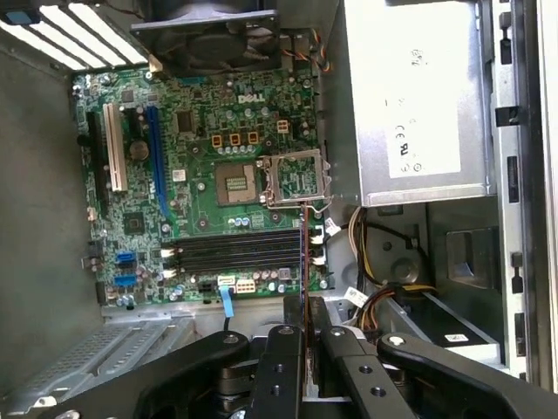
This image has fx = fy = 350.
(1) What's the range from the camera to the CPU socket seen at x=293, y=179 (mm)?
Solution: 352
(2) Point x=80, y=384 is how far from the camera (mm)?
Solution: 246
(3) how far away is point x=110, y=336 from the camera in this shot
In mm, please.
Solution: 335
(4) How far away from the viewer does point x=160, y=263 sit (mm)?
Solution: 361
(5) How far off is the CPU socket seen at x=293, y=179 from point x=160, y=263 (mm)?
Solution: 164
